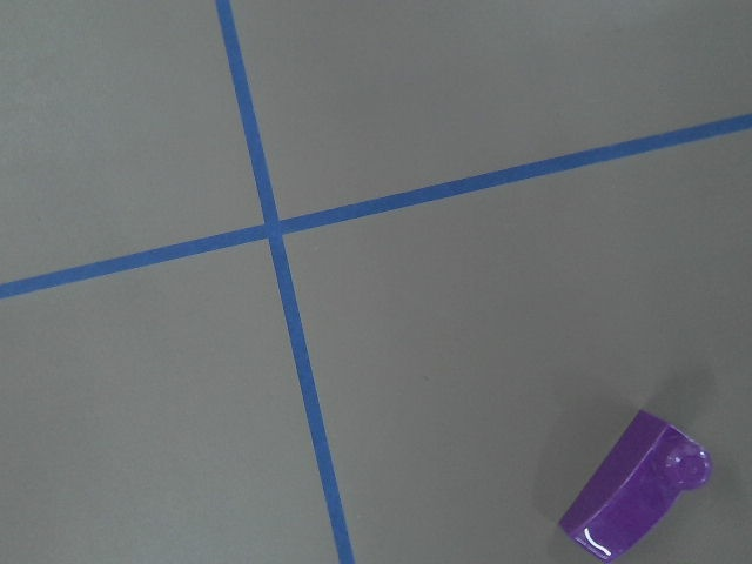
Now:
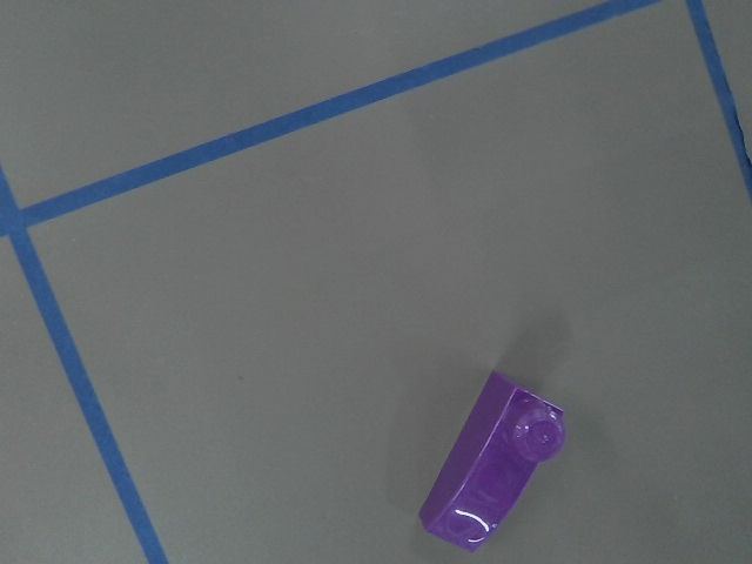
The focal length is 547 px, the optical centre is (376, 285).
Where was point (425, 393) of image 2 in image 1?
[580, 416]
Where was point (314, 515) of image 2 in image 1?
[466, 503]
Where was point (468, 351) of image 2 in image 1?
[623, 387]
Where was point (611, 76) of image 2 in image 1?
out of view
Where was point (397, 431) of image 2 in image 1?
[550, 445]
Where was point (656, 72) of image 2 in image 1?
out of view
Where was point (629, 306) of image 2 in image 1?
out of view
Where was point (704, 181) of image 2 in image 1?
out of view
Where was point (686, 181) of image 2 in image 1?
out of view
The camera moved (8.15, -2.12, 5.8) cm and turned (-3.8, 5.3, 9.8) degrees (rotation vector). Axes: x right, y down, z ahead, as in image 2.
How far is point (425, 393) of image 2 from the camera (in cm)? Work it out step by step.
Match in image 1: (580, 416)
Lens distortion: small
With the camera's turn undone = (580, 416) rotated by (3.8, -5.3, -9.8) degrees = (538, 344)
Disparity in x = 538 − 425 = 113 px
Pixels from centre = 538 − 376 = 162 px
Depth = (focal length × move right − pixels from centre × move ahead) / disparity = (547 × 8.15 − 162 × 5.8) / 113 = (4458.05 − 939.6) / 113 = 3518.45 / 113 = 31.1 cm
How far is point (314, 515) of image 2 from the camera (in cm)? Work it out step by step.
Match in image 1: (466, 503)
Lens distortion: small
With the camera's turn undone = (466, 503) rotated by (3.8, -5.3, -9.8) degrees = (445, 446)
Disparity in x = 445 − 314 = 131 px
Pixels from centre = 445 − 376 = 69 px
Depth = (focal length × move right − pixels from centre × move ahead) / disparity = (547 × 8.15 − 69 × 5.8) / 131 = (4458.05 − 400.2) / 131 = 4057.85 / 131 = 31.0 cm
